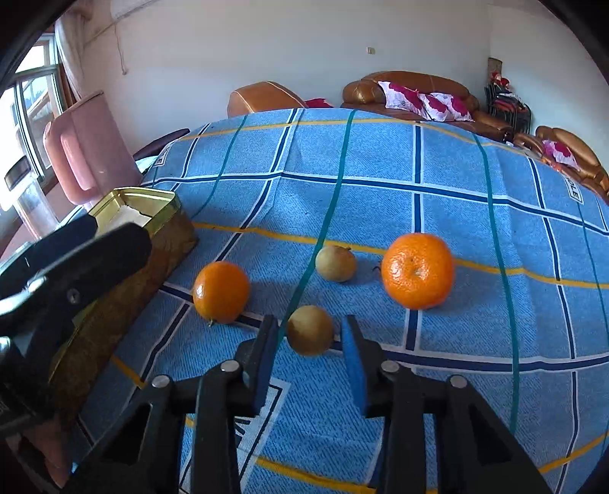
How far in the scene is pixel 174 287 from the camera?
6.82 inches

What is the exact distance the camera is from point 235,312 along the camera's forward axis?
135mm

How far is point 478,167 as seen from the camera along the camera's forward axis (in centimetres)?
17.6

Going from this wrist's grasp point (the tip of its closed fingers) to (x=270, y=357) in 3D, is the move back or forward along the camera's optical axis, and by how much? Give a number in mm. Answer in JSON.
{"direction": "back", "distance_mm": 37}

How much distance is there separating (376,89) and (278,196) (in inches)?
91.88

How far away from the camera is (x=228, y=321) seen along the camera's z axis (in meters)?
0.136

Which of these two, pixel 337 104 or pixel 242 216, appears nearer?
pixel 242 216

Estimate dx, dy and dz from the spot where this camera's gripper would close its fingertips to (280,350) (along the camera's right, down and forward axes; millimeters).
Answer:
(-17, 15, 0)

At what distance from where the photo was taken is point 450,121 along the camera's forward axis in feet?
5.612

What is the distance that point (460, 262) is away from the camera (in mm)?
152

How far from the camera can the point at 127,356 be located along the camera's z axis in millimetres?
130

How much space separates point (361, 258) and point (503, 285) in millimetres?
119

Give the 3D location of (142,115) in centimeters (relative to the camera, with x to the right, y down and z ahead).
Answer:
(-163.4, -145.1, 153.0)

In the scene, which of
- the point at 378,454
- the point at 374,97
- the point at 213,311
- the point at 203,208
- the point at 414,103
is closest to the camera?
the point at 378,454

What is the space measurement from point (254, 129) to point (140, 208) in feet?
0.616

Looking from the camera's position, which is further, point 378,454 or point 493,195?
point 493,195

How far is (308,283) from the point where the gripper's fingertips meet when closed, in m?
0.038

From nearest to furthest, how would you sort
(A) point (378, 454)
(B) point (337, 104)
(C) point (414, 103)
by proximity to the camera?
(A) point (378, 454), (C) point (414, 103), (B) point (337, 104)

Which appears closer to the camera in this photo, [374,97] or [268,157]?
[268,157]

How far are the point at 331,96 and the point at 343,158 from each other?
98.12 inches

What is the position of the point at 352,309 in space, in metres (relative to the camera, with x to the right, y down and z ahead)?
(0.029, 0.030, 0.143)

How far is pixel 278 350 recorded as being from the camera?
0.425 ft

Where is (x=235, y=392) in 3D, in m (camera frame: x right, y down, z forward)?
(-0.023, 0.043, 0.066)

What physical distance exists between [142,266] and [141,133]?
8.592ft

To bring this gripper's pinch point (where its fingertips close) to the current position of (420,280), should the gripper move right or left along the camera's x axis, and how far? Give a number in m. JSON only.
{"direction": "right", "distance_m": 0.060}

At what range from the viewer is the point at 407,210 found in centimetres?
19.2

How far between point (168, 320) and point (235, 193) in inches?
6.26
